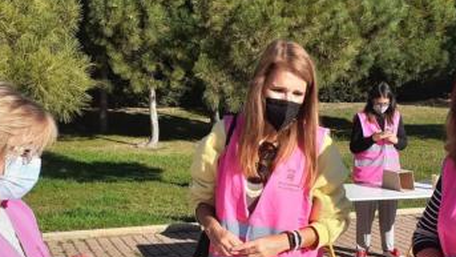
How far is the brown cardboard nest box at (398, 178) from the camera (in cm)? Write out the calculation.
Edge pixels: (382, 180), (414, 180)
Physical size ≈ 33.2 cm
Apparent size = 414 - 382 = 32 px
Focal length ≈ 670 px
Distance from the camera = focal length · physical size / apparent size = 670 · 33.2 / 32 = 695.1 cm
